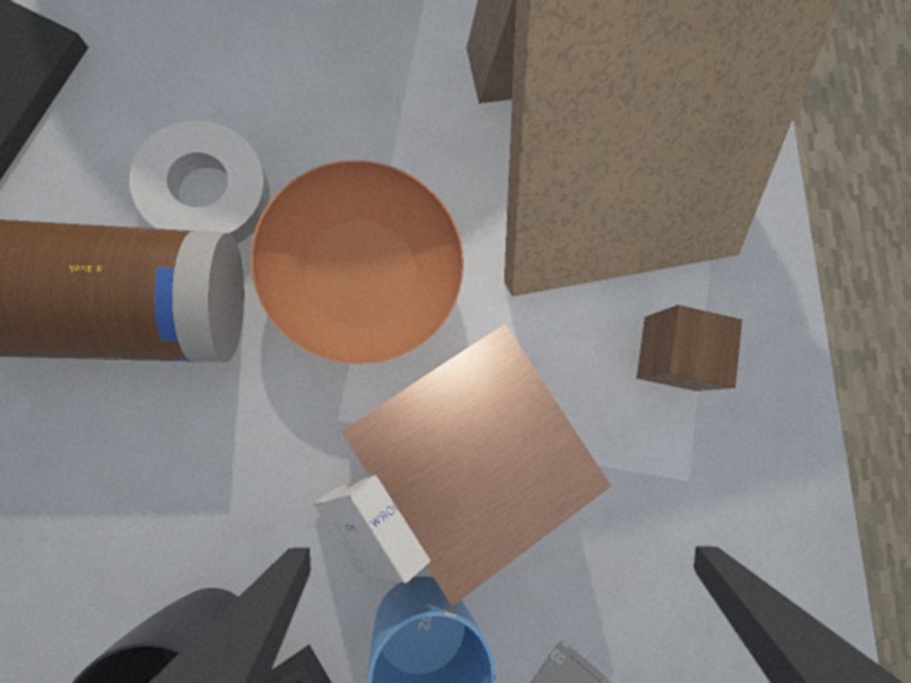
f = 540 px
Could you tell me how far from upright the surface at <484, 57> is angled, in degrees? 0°
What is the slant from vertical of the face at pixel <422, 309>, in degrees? 49°
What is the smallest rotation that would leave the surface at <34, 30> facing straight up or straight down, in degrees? 0°
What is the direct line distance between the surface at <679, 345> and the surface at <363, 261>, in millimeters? 186 mm
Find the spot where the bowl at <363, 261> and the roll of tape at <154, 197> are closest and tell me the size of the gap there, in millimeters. 14 mm
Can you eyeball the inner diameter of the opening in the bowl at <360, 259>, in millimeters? 110 mm
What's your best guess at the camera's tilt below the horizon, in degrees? 79°
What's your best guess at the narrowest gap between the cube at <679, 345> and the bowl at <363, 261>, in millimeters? 122 mm
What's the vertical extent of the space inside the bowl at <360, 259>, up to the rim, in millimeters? 29 mm
